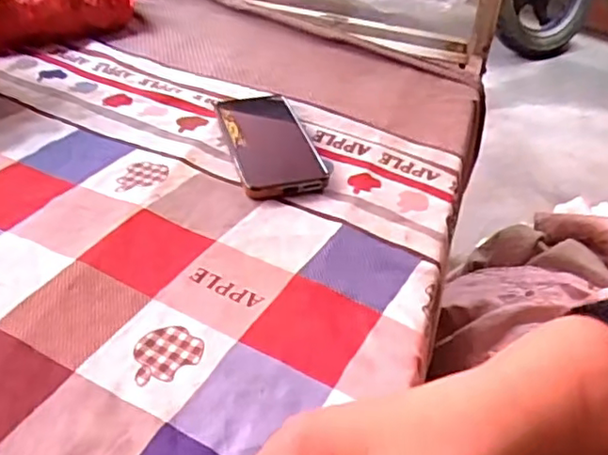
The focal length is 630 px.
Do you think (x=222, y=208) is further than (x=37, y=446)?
Yes

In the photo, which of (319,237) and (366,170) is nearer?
(319,237)

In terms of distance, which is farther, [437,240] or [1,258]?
[437,240]

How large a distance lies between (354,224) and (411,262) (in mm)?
62

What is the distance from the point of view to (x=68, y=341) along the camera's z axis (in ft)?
1.370

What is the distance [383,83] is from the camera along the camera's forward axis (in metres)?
0.743

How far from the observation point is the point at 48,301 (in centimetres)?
44.1

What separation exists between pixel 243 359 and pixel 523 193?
38.51 inches

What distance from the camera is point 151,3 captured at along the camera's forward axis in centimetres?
86.6

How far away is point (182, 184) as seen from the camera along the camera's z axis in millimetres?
563

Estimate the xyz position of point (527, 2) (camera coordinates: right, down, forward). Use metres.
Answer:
(0.582, -0.587, 1.639)

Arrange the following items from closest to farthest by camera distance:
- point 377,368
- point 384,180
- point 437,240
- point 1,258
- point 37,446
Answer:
point 37,446 → point 377,368 → point 1,258 → point 437,240 → point 384,180

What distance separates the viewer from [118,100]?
26.45 inches

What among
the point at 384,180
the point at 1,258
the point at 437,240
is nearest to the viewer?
the point at 1,258

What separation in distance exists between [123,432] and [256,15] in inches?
24.51

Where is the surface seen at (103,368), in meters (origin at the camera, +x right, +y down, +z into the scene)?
(-0.129, 0.090, 0.403)

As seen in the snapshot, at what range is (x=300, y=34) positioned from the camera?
2.718ft

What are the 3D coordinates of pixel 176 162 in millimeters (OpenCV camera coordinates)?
(-119, -61, 585)

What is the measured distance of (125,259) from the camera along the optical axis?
48.1 cm

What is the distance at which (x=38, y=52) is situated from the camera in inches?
29.28

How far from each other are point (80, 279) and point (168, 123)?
0.229 meters

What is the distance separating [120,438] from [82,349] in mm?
74

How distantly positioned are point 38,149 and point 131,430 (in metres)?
0.327
